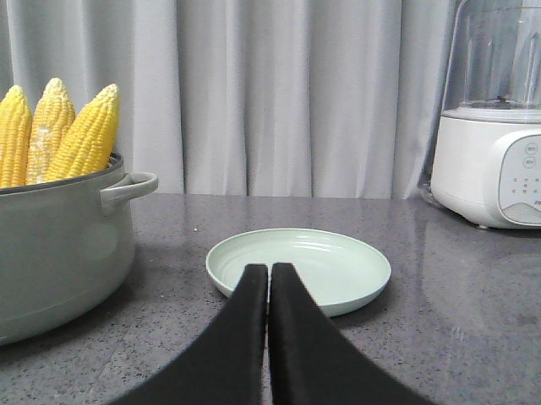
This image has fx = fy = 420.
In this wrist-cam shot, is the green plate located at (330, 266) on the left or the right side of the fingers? right
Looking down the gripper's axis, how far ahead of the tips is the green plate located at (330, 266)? 12.6 in
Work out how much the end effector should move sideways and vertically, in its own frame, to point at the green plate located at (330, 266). 2.8 in to the right, 7.4 in down
